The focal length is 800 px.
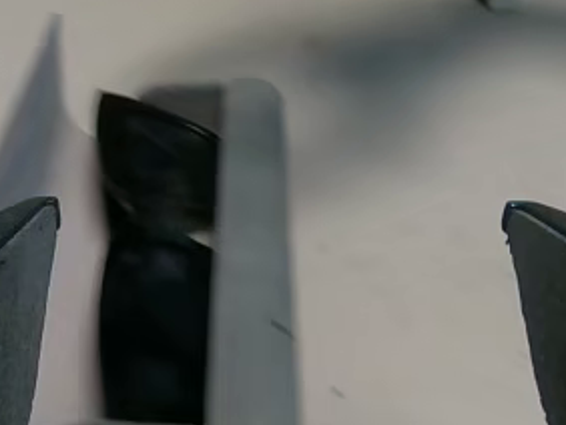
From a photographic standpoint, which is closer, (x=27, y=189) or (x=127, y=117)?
(x=27, y=189)

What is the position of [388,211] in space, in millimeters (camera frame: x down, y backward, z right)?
(-1, -268, 34)

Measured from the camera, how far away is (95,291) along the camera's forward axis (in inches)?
9.30

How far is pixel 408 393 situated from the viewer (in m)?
0.213

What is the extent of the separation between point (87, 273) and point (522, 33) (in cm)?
22.9

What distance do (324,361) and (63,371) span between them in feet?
0.231

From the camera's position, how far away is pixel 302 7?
1.267 ft

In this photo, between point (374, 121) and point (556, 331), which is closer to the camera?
point (556, 331)

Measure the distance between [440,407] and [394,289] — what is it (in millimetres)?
42

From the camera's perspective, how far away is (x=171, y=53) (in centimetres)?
35.4

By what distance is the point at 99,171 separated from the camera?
0.253m

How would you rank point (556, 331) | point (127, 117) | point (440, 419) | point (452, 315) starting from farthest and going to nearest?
point (127, 117), point (452, 315), point (440, 419), point (556, 331)

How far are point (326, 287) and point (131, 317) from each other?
0.064m

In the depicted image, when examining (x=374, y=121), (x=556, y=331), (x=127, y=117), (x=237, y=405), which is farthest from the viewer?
(x=374, y=121)

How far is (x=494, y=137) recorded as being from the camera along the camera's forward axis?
11.75 inches

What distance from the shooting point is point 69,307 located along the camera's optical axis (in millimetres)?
230

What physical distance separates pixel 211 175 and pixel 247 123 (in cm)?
2.1

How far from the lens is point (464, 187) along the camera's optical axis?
276 mm

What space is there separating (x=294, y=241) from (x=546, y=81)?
14.1cm

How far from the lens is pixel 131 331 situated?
20.4 centimetres

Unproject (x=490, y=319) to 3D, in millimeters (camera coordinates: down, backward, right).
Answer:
(30, -231, 58)

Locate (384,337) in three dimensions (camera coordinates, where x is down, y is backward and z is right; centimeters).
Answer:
(3.4, -22.7, 2.8)
